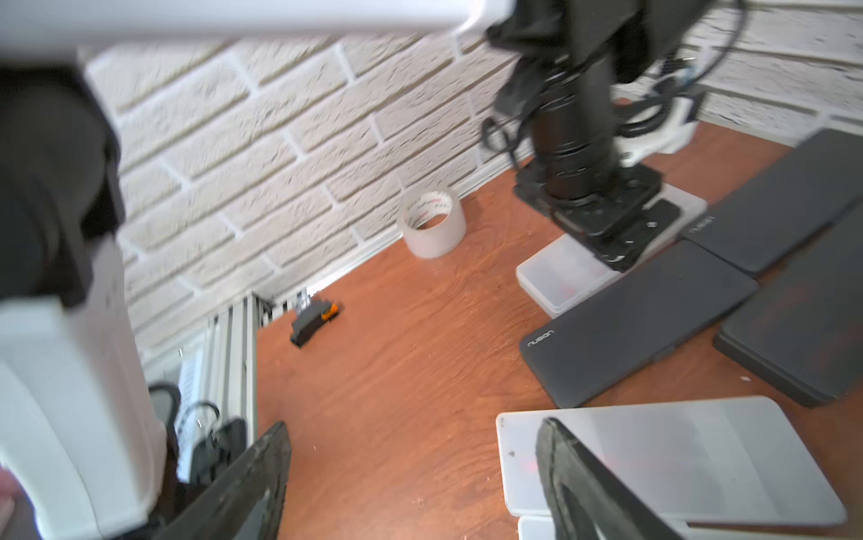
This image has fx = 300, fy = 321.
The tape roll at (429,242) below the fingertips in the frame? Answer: No.
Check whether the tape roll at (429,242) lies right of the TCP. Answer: yes
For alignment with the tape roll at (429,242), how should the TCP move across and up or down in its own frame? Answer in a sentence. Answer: To center the tape roll at (429,242) on the tool axis, the gripper moves 1.5 centimeters to the right and 7.9 centimeters down.
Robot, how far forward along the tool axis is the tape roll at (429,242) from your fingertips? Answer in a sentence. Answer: The forward distance from the fingertips along the gripper's pointing direction to the tape roll at (429,242) is 34.0 centimeters.
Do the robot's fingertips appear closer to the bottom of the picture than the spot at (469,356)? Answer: Yes.
